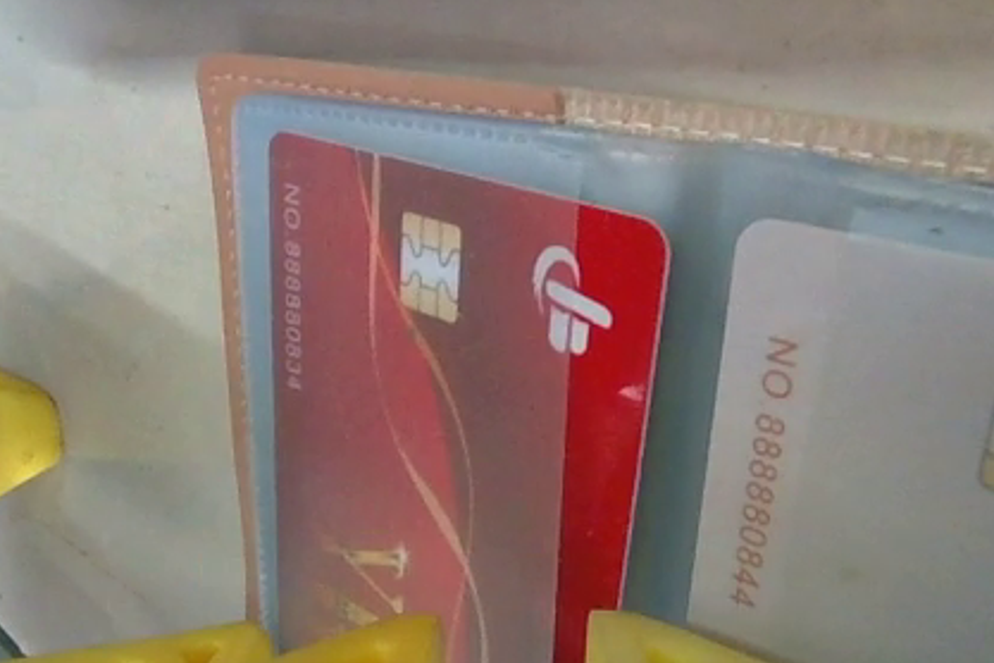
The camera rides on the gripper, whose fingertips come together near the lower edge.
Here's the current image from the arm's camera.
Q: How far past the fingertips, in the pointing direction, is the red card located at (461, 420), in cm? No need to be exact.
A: approximately 2 centimeters
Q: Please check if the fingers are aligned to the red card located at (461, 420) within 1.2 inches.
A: yes
